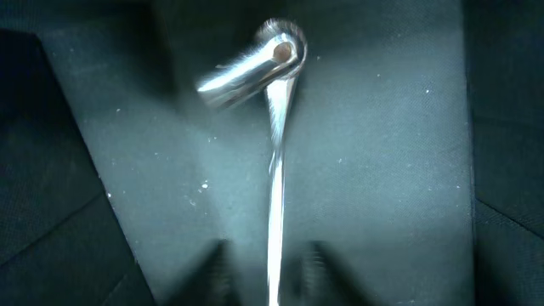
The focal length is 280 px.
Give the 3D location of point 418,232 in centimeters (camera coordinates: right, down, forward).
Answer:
(7.7, 4.2, 14.2)

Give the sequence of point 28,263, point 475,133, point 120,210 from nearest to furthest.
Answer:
point 28,263 < point 475,133 < point 120,210

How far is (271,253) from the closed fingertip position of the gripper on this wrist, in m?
0.06

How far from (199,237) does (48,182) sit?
72mm

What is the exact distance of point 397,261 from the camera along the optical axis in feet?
0.48

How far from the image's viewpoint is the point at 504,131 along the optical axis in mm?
103

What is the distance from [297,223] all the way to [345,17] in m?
0.10

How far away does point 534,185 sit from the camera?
9.5 cm

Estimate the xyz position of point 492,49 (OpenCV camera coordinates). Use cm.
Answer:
(8.2, -3.8, 10.0)

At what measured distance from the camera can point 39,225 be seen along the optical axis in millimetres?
101

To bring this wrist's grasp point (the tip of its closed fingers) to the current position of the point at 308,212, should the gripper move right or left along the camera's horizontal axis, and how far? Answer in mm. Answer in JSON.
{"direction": "right", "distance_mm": 20}

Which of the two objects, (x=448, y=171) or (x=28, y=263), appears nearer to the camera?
(x=28, y=263)

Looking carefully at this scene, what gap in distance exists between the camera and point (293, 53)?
0.12 meters

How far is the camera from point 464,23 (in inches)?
4.31

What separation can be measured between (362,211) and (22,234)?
140 mm

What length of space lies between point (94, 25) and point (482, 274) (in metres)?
0.21

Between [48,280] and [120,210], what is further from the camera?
[120,210]

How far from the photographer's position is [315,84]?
12.2 centimetres

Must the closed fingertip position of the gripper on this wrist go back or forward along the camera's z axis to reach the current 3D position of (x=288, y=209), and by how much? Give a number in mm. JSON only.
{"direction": "forward", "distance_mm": 46}

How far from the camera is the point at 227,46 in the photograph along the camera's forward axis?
0.12 meters

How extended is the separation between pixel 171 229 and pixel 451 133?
146mm

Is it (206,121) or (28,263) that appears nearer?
(28,263)

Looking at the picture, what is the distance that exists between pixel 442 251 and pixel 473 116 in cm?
7.2

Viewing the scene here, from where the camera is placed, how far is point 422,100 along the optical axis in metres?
0.12

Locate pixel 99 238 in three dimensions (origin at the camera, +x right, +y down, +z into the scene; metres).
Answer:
(-0.080, 0.040, 0.128)

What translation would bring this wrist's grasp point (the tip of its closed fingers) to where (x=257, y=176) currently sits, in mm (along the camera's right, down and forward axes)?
(-5, -23, 41)

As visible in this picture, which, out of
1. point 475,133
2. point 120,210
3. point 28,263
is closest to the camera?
point 28,263
